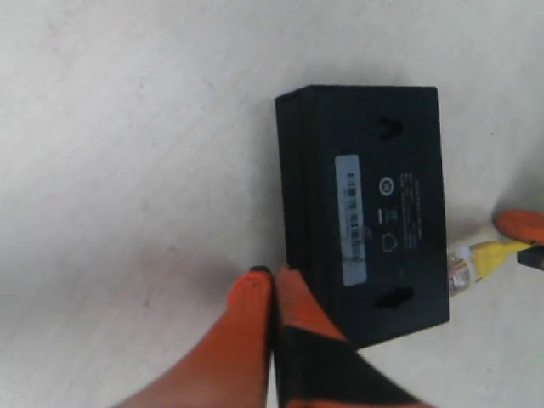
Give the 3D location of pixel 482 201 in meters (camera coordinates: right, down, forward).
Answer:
(0.095, 0.007, 0.190)

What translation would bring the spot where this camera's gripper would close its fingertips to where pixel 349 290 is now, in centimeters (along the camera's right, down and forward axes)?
(2.2, 0.0, 0.7)

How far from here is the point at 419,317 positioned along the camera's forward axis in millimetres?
140

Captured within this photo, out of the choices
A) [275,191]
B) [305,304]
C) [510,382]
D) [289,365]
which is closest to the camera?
[289,365]

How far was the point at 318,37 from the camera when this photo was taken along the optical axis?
0.15 metres

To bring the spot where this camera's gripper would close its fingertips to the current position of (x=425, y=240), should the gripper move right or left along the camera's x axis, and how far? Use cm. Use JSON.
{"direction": "right", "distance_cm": 5.0}

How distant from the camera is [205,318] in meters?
0.13

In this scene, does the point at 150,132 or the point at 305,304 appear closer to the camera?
the point at 305,304

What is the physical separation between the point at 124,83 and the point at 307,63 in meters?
0.06

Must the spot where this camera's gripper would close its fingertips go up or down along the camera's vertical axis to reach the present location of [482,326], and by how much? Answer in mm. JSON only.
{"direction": "down", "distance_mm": 32}

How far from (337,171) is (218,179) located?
36mm

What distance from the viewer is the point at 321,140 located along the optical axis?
12.2cm

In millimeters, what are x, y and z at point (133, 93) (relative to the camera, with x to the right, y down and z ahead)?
(-38, -26, 117)

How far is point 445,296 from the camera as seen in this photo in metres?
0.14

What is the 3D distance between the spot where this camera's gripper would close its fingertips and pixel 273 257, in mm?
21

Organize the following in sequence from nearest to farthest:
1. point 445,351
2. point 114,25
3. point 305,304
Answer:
point 305,304 < point 114,25 < point 445,351

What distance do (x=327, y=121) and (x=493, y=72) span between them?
114 millimetres

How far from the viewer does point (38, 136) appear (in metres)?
0.11

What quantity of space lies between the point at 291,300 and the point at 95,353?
57 mm

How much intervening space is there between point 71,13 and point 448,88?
0.14m

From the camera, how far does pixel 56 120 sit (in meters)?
0.11

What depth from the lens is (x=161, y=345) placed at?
12.1cm

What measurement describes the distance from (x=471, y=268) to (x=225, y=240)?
0.10 metres

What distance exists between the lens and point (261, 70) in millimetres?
136

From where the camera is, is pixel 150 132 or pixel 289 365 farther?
pixel 150 132

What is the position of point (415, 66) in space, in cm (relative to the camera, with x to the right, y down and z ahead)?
(5.8, -4.8, 16.9)

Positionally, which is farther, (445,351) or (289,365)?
(445,351)
